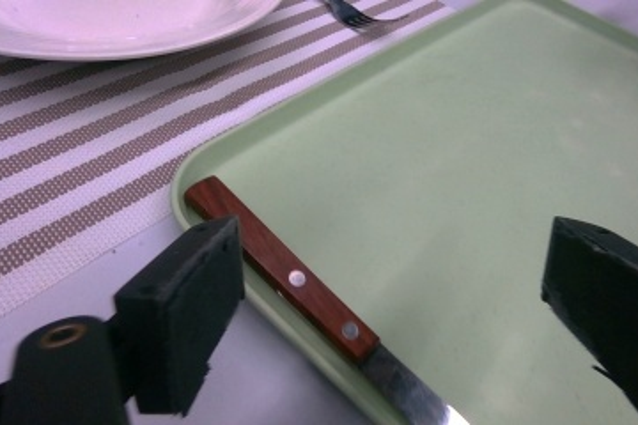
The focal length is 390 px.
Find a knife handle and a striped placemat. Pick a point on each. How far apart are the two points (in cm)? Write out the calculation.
Knife handle: pixel (211, 199), depth ≈ 16.4 cm
Striped placemat: pixel (94, 126), depth ≈ 18.7 cm
Gap in the image plane ≈ 7.6 cm
Depth gap = 18.7 − 16.4 = 2.3 cm
Straight-line distance = √(gap in the image plane² + depth gap²) = √(7.6² + 2.3²) = 7.9 cm
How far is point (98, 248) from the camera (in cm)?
15.2
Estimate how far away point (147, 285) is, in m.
0.063
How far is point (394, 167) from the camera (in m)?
0.202
